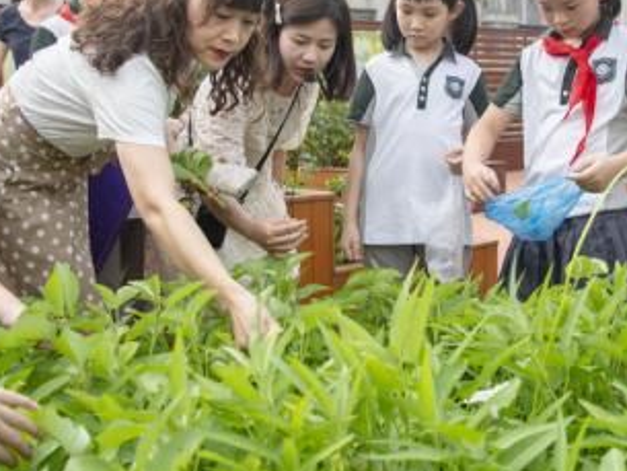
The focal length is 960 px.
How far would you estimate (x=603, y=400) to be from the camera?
1.26m

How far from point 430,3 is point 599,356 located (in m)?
1.90

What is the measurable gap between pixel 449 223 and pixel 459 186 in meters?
0.13

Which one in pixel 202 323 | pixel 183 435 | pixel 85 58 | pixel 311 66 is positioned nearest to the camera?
pixel 183 435

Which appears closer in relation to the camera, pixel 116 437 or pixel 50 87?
pixel 116 437

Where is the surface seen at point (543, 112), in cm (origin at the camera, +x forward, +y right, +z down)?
(271, 66, -35)

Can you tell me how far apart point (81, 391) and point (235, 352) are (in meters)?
0.21

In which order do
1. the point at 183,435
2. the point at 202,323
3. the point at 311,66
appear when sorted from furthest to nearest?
the point at 311,66, the point at 202,323, the point at 183,435

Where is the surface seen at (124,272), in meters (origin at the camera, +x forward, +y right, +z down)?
(3.06, -0.58, 0.11)

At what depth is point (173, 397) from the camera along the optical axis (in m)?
1.10

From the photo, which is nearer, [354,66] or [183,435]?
[183,435]

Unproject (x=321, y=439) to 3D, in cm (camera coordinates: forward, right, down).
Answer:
(98, 1, 20)

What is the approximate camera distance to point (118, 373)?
132 cm

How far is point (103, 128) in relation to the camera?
1.99 m

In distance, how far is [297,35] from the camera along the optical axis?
8.71ft

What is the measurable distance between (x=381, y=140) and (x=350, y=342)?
6.61 feet

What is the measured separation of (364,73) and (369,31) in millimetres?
5857

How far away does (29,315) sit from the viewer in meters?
1.38

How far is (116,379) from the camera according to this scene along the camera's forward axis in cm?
128

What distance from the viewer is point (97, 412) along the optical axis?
1110 millimetres

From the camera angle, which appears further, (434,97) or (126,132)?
(434,97)

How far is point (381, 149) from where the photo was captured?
10.3ft

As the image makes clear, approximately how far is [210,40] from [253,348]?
1070 mm
